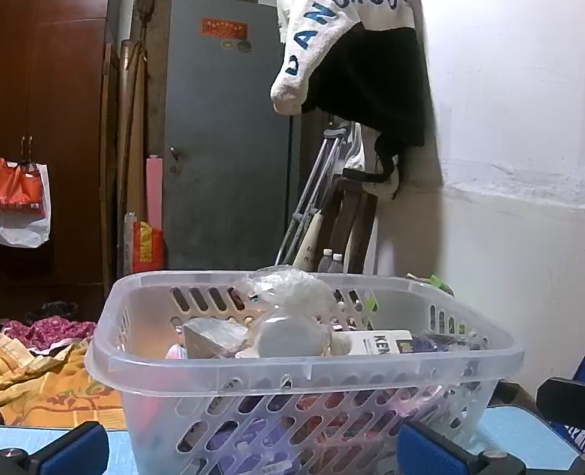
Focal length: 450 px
### Measure the spot at (157, 1) to the hanging jacket at (354, 55), straight line.
194cm

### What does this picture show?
A pale slotted plastic basket full of assorted items sits in a room with a dark door, a white wall, a hanging black and white garment and some fabric on the left.

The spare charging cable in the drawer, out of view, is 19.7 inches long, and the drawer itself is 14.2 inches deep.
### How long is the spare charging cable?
19.7 inches

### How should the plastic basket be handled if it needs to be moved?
Hold it firmly on both sides and keep it level so the things inside don't spill out.

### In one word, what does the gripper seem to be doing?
Grasping

